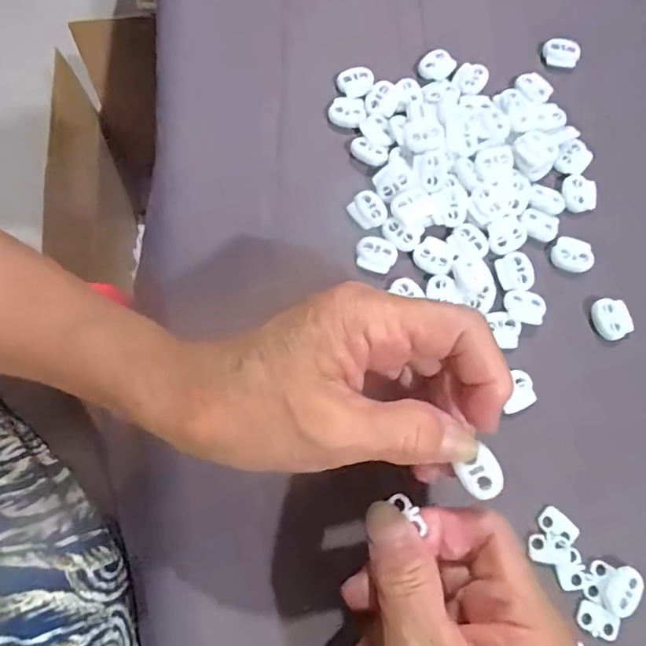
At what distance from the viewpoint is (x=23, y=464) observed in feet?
0.99

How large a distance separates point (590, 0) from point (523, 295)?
398 millimetres

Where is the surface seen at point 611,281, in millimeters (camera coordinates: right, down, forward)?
(384, -55, 695)

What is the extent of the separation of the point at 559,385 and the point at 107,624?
63.3 centimetres

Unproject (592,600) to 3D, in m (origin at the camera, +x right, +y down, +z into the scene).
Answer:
(0.124, 0.128, 0.240)

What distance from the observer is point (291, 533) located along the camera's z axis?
251 millimetres

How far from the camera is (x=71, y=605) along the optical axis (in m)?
0.27

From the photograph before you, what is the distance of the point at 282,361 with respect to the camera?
178 mm

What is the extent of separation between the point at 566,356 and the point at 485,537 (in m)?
0.59

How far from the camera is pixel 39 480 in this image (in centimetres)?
30.1

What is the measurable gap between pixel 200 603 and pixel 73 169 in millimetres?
563

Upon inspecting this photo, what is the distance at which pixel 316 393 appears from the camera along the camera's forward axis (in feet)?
0.57

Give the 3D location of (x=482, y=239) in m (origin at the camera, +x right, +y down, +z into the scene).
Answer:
(0.088, -0.046, 0.287)

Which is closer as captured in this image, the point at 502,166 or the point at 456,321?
the point at 456,321

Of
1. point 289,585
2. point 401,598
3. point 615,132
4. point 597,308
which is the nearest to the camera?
point 401,598

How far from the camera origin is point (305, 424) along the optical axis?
17.1 centimetres

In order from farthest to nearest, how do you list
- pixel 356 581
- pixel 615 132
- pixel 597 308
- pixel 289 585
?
pixel 615 132 → pixel 597 308 → pixel 289 585 → pixel 356 581

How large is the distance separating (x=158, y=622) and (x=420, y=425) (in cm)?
19.2

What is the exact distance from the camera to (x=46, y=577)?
10.44 inches

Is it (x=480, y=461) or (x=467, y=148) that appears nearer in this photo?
(x=480, y=461)

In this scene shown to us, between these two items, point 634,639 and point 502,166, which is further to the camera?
point 634,639

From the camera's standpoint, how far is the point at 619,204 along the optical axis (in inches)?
25.94

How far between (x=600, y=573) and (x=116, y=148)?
0.71 metres
